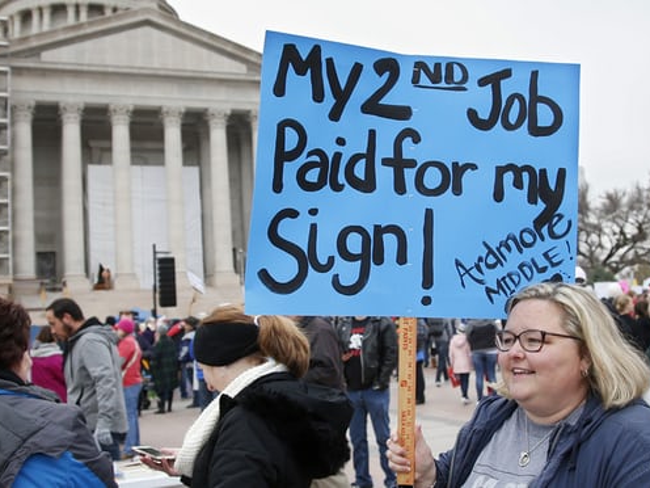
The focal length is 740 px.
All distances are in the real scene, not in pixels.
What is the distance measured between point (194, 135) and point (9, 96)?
12.2m

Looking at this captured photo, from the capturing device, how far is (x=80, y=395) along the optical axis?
21.5ft

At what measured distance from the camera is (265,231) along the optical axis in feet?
9.24

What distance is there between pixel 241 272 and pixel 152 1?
93.2 feet

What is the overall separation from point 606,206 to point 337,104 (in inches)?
2093

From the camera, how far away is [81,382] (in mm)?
6512

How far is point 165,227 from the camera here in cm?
4418

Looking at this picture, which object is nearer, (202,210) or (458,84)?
(458,84)

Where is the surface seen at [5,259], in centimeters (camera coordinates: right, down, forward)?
(-1726, 82, 3958)

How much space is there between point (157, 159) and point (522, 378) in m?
46.6

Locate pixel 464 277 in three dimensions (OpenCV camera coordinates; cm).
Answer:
(55, 13, 295)

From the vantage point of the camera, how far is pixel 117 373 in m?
6.82

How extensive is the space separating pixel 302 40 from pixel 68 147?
40872 millimetres

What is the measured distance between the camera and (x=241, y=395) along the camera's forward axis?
8.77 ft

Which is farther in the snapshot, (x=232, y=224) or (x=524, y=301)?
(x=232, y=224)

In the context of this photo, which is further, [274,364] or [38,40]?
[38,40]

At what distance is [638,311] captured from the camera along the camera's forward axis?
9.78 m

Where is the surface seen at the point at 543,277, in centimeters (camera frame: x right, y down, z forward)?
(88, 14, 305)

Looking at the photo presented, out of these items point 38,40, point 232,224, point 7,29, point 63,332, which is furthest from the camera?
point 7,29

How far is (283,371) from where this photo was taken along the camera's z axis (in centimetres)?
298

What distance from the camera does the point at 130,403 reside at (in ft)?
30.9

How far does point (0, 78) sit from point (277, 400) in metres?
41.9

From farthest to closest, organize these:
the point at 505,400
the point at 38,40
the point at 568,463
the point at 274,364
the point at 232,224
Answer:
the point at 232,224 → the point at 38,40 → the point at 274,364 → the point at 505,400 → the point at 568,463
